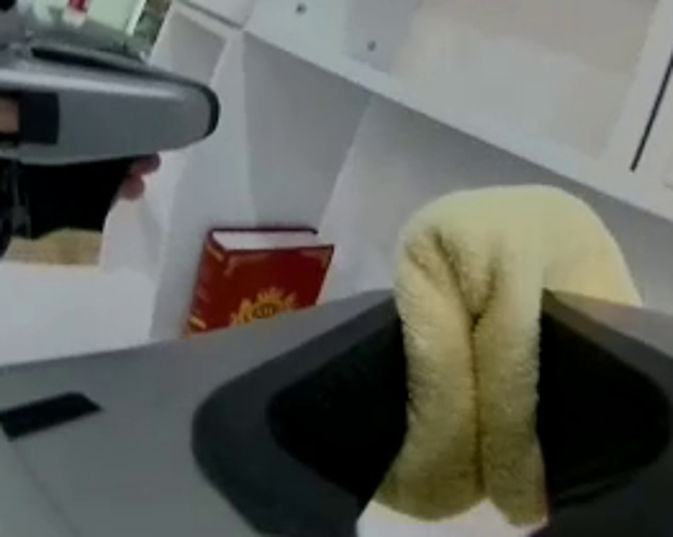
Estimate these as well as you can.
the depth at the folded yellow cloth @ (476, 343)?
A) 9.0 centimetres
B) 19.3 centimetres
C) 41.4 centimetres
A)
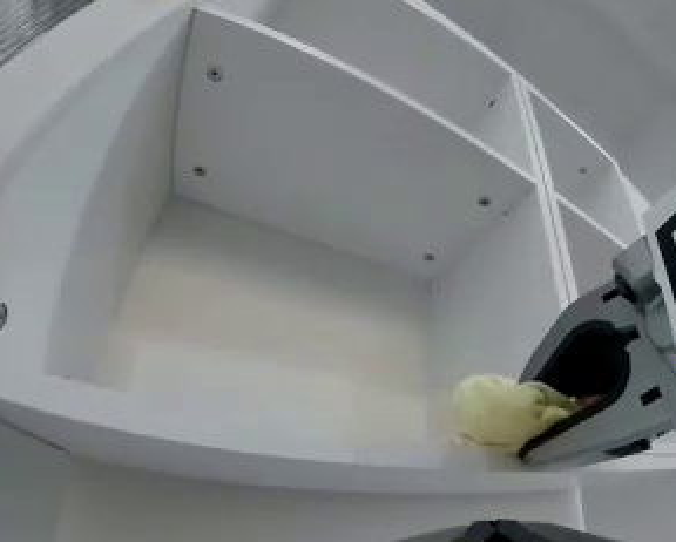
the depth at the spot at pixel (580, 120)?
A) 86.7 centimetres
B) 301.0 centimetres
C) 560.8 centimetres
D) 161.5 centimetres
B)
